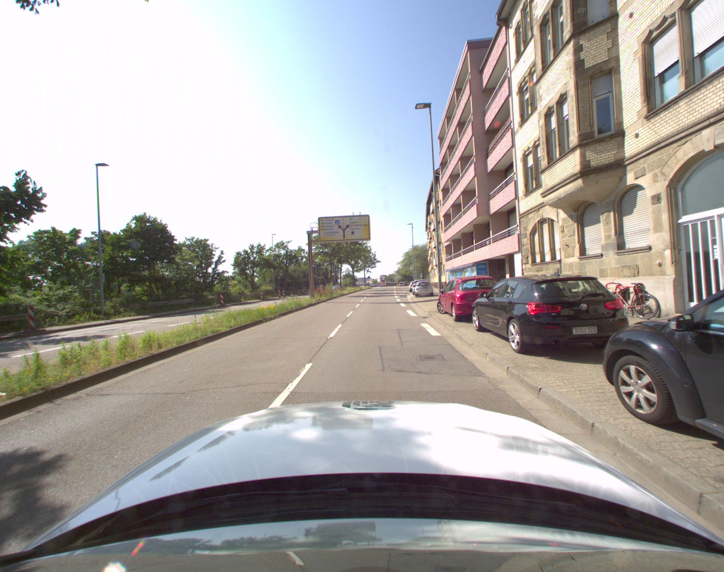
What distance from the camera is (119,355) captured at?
6508 mm

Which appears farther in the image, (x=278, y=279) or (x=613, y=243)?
(x=278, y=279)

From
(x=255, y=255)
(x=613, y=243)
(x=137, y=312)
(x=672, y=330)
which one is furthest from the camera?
(x=255, y=255)

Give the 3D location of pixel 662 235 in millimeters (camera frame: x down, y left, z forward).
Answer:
(-1294, -7701, 8072)

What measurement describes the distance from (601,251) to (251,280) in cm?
4444

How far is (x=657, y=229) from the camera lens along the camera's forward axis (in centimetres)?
821

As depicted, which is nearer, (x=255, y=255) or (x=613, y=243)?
(x=613, y=243)

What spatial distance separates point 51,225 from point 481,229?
32.7 m

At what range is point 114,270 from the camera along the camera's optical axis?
2506cm

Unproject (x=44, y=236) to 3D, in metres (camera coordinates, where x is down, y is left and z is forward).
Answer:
(-3.71, 24.06, 24.02)

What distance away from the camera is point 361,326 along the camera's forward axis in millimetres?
11370

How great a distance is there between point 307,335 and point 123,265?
24.0 meters

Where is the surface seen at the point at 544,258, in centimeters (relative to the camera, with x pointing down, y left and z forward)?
(-125, -830, 1434)

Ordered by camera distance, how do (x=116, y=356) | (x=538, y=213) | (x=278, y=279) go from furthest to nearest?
(x=278, y=279) → (x=538, y=213) → (x=116, y=356)

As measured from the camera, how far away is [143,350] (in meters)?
7.17

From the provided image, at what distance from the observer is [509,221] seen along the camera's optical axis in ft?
68.5

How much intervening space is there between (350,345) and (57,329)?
1697 centimetres

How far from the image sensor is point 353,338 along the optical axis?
885 cm

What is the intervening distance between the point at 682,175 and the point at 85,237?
36.3 meters

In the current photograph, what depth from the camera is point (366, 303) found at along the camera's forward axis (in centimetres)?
2475

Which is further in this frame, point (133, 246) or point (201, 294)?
point (201, 294)

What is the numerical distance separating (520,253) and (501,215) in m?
5.33

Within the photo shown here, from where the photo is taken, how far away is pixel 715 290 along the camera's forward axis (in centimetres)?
243
